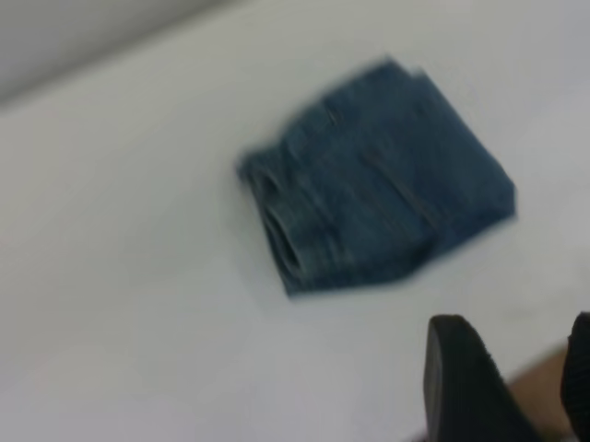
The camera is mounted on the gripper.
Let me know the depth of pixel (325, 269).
I'd say 0.542 m.

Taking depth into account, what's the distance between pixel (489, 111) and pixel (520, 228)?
I get 0.140 m.

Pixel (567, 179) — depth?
About 0.599 m.

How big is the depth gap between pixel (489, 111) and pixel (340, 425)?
By about 0.109 m.

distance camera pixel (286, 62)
About 0.674 m from the camera.

